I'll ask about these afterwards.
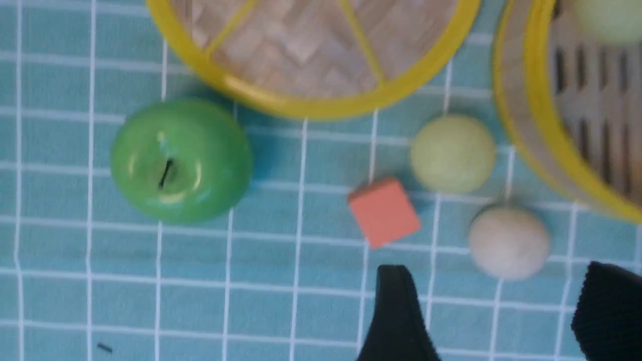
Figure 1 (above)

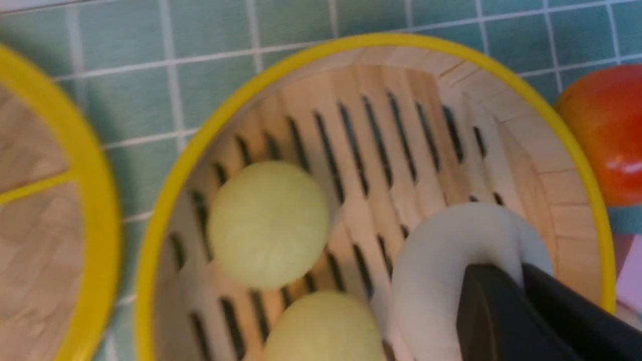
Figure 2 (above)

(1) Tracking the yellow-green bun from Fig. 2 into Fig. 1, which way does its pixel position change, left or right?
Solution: right
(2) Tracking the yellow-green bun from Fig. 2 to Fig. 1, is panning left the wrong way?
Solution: yes
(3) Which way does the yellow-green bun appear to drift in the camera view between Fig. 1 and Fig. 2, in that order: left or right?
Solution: left
